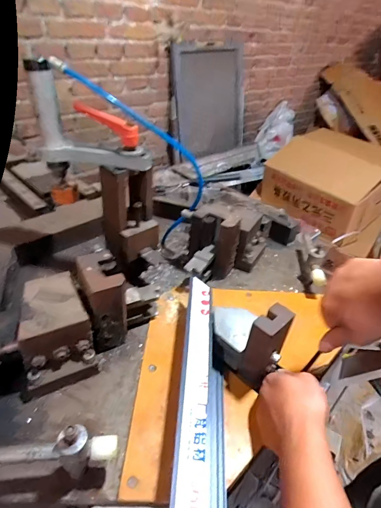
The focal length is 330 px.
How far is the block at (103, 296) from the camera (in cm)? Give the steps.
Opposite edges: (92, 253), (119, 346)
Actual span ≈ 14.3 cm
Span in pixels = √((119 - 92)² + (346 - 253)²) = 97 px
Depth = focal length × actual span / span in pixels = 330 × 14.3 / 97 = 48.6 cm
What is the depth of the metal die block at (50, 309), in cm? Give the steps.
Opposite edges: (49, 275), (49, 358)
Actual span ≈ 11.3 cm
Span in pixels = 358 - 275 = 83 px
Depth = focal length × actual span / span in pixels = 330 × 11.3 / 83 = 44.9 cm
